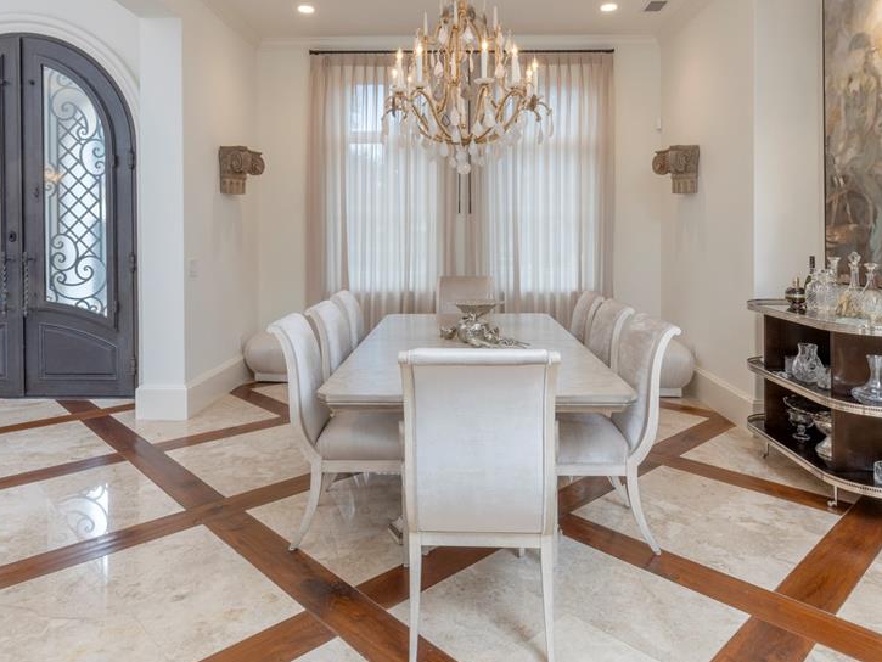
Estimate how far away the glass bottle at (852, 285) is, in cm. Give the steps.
Opposite edges: (853, 251), (851, 317)
Actual size ≈ 35.0 cm
Size in pixels = √((853 − 851)² + (317 − 251)²) = 66 px
Focal length ≈ 550 px
Depth = focal length × actual size ÷ size in pixels = 550 × 35.0 ÷ 66 = 291.7 cm
